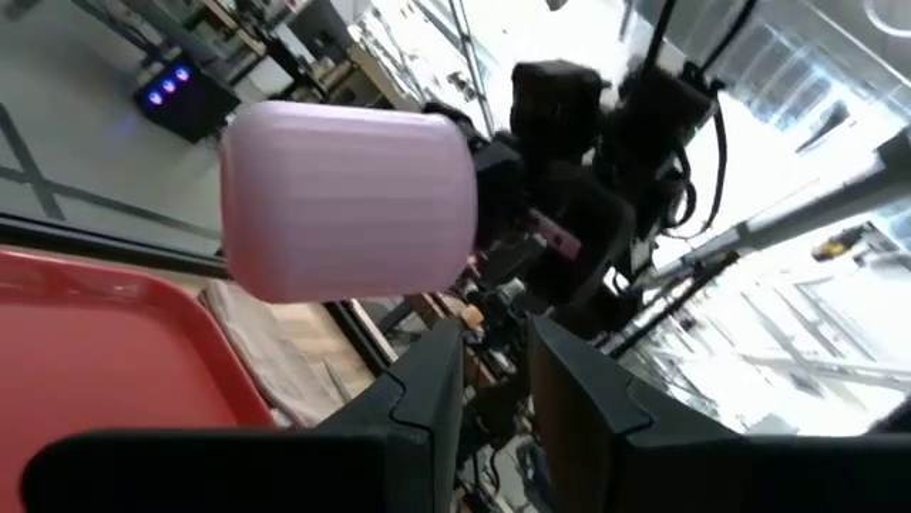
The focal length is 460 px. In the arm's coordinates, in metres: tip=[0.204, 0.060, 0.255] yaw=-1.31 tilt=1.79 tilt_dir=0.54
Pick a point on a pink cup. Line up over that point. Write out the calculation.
Pink cup: at (349, 201)
Where the gripper would land: below the image
Gap right in the image ≈ -0.066 m
Gap up in the image ≈ 0.070 m
Image right, in the arm's axes = (cos(yaw), sin(yaw)) = (cos(-1.31), sin(-1.31)) = (0.258, -0.966)
Image up, in the arm's axes = (-sin(yaw), cos(yaw)) = (0.966, 0.258)
Move = gap right * image right + gap up * image up = -0.066 * (0.258, -0.966) + 0.070 * (0.966, 0.258) = (0.051, 0.082) m
Target = tip + move = (0.204, 0.060) + (0.051, 0.082) = (0.255, 0.142) m
Distance to move = sqrt(0.051^2 + 0.082^2) = 0.097 m
Lined up already (within 0.02 m)? 0.097 >= 0.02, so no
